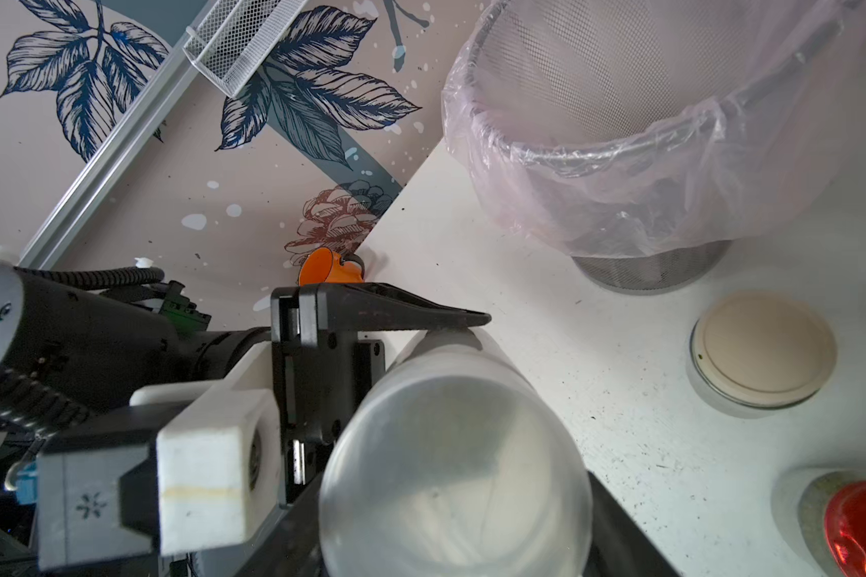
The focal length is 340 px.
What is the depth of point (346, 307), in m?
0.16
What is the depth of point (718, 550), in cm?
30.8
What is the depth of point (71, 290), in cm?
14.1
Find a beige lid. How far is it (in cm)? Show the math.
Pixel: (764, 351)
Edges: (739, 403), (786, 298)
Size in pixels = √((786 − 739)² + (403 − 298)²) = 115 px
Physical size ≈ 8.1 cm
Depth = focal length × physical size / size in pixels = 340 × 8.1 / 115 = 23.9 cm
